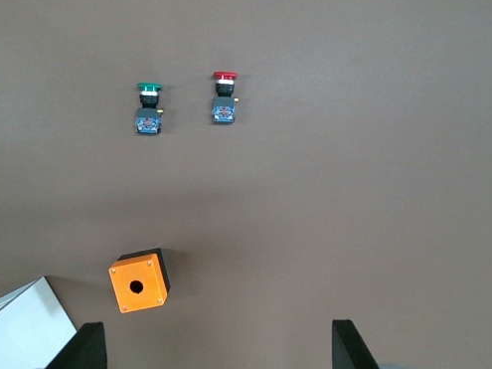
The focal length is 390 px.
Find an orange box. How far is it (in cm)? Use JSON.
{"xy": [139, 279], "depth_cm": 61.2}
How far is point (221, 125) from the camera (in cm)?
63.3
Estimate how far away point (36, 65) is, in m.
0.62
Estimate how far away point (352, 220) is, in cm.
66.0
